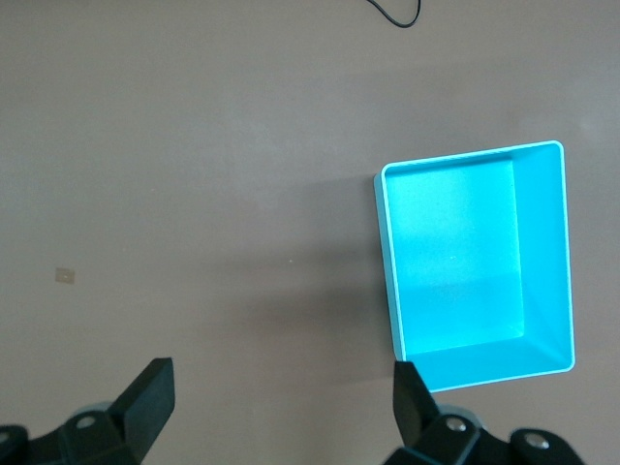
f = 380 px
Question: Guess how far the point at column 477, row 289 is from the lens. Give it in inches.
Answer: 23.8 inches

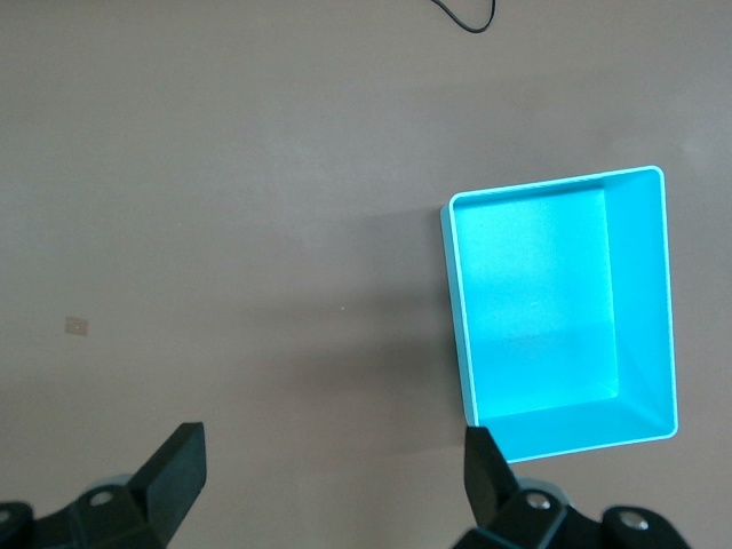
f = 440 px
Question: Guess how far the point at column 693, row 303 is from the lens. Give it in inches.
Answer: 23.9 inches

